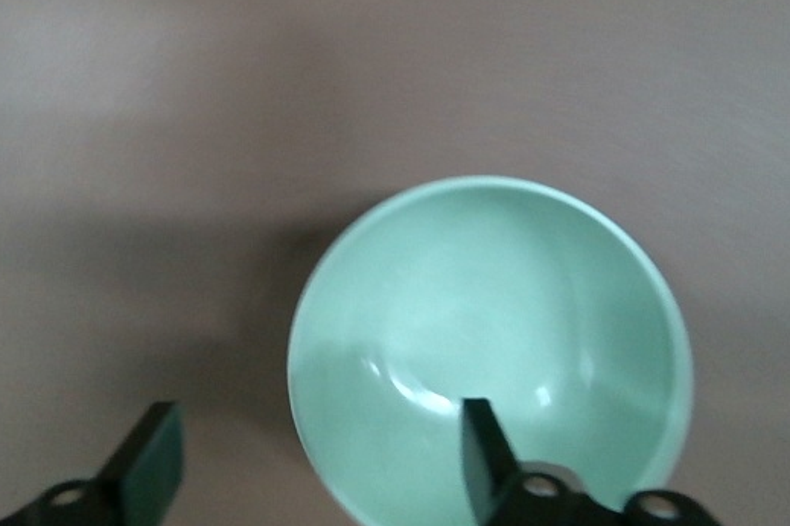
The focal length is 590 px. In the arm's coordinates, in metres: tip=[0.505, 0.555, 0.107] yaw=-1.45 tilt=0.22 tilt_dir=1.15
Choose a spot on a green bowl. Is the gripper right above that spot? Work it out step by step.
Green bowl: at (495, 289)
Going straight down, the gripper lands at: (365, 353)
Error right in the image ≈ 0.050 m
Error up in the image ≈ 0.024 m
Image right, in the arm's axes = (cos(yaw), sin(yaw)) = (cos(-1.45), sin(-1.45)) = (0.121, -0.993)
Image up, in the arm's axes = (-sin(yaw), cos(yaw)) = (0.993, 0.121)
Move = error right × image right + error up × image up = 0.050 × (0.121, -0.993) + 0.024 × (0.993, 0.121) = (0.030, -0.047) m
New position = tip + move = (0.505, 0.555) + (0.030, -0.047) = (0.535, 0.508) m
Distance to move = √(0.030² + (-0.047)²) = 0.056 m
Lined up (within 0.02 m)? 0.056 ≥ 0.02, so no
